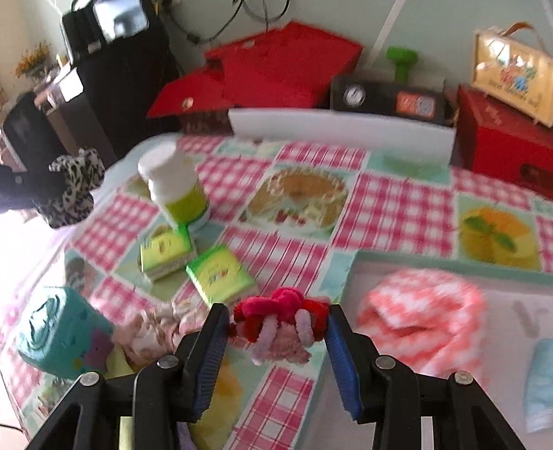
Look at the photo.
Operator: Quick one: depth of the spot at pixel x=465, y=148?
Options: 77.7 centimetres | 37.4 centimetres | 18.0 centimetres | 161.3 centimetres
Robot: 37.4 centimetres
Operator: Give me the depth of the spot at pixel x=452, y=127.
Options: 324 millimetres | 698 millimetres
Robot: 324 millimetres
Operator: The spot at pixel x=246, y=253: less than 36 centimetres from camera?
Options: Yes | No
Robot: Yes
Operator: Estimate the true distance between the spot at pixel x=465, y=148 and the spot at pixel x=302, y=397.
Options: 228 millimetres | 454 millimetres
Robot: 454 millimetres
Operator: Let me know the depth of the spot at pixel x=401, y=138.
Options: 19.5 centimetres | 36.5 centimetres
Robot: 36.5 centimetres
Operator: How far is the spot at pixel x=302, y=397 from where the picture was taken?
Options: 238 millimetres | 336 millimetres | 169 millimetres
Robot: 169 millimetres
